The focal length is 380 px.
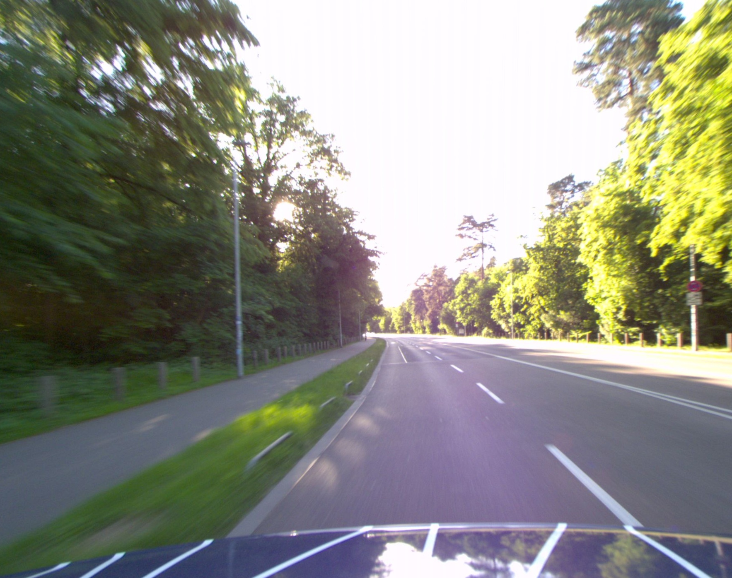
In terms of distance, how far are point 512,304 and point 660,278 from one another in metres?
23.8

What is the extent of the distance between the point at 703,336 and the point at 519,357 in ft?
35.9

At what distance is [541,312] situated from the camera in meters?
37.5

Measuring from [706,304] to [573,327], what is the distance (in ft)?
50.8

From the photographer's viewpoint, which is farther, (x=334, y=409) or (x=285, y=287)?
(x=285, y=287)

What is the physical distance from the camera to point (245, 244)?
1941cm

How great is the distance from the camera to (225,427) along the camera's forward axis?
7364 millimetres

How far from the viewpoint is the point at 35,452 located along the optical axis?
6.47 meters

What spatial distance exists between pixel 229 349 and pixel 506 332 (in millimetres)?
48698

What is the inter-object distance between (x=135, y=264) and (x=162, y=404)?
30.1 ft

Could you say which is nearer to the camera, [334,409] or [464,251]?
[334,409]

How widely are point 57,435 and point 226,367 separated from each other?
985 centimetres

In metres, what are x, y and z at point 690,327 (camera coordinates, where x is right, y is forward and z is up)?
(18.60, 18.54, -2.04)

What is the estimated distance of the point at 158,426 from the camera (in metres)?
7.80

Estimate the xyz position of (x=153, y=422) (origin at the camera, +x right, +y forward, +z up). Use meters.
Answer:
(-4.16, 8.23, -2.73)

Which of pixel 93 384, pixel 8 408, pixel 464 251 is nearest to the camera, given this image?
pixel 8 408

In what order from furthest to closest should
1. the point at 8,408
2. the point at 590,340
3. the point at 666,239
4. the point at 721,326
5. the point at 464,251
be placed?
the point at 464,251 → the point at 590,340 → the point at 721,326 → the point at 666,239 → the point at 8,408

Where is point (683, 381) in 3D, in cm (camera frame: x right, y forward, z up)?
(861, 864, -243)

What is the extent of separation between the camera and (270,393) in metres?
11.2

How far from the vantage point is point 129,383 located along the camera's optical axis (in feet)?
38.9

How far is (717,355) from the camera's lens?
580 inches

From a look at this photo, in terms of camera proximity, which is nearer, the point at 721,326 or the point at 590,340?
the point at 721,326

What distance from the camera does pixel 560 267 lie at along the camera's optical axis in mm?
38340
